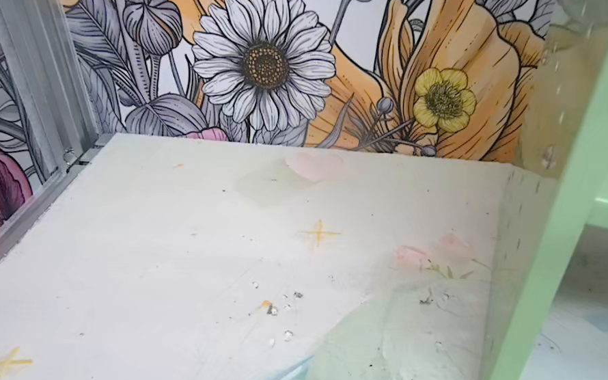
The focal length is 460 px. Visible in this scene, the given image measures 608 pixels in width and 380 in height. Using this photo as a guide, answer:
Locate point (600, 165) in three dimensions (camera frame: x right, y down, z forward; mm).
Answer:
(95, -7, 139)

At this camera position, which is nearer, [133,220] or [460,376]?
[460,376]

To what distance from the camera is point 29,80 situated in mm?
442

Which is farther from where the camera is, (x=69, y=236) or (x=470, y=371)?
(x=69, y=236)

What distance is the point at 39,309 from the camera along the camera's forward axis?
0.281m

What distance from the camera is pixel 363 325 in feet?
0.871

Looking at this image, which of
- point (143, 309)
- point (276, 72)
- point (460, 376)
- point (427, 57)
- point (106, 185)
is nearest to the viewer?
point (460, 376)

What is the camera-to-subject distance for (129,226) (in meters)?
0.347

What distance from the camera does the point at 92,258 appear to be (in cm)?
31.8

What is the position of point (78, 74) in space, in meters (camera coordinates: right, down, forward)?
(-0.207, -0.096, 0.478)

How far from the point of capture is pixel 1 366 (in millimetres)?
248

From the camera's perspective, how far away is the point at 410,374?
23.6cm

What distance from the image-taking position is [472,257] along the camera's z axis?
1.037 ft

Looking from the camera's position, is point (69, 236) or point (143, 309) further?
point (69, 236)

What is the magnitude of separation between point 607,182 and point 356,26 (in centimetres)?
30.1

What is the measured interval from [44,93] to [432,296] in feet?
1.241

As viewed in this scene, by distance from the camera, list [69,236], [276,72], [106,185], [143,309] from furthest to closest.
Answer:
[276,72]
[106,185]
[69,236]
[143,309]

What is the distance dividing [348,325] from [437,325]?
0.054 meters

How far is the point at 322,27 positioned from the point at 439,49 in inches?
4.09

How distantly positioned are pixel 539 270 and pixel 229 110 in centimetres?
36.4

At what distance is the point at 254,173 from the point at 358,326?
0.594 ft

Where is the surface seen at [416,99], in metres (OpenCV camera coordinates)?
(0.108, -0.078, 0.441)

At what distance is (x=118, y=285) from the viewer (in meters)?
0.297
